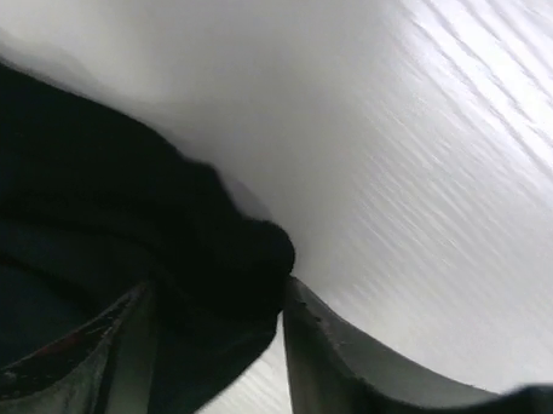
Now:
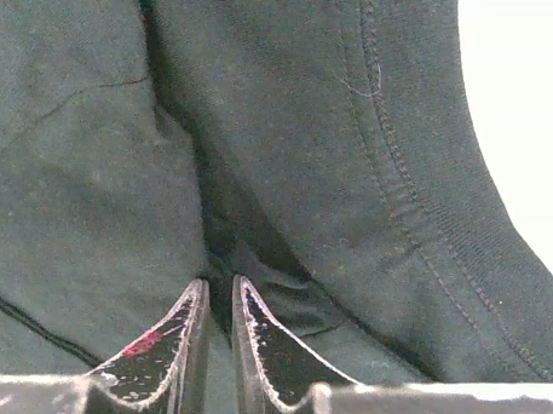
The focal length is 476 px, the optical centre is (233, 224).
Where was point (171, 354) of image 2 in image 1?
on the gripper
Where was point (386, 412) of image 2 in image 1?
on the gripper
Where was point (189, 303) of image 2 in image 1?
on the gripper
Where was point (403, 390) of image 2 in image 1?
on the gripper
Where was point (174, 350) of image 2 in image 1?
on the gripper
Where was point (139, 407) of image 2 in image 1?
on the gripper
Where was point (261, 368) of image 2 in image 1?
on the gripper
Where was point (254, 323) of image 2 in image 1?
on the gripper
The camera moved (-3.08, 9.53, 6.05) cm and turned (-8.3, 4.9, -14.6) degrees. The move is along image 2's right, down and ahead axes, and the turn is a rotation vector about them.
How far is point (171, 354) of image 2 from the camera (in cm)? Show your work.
Match in image 1: it moves with the camera, so can't triangulate
Depth ≈ 8.8 cm
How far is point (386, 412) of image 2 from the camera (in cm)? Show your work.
Match in image 1: it moves with the camera, so can't triangulate
Depth ≈ 3.3 cm
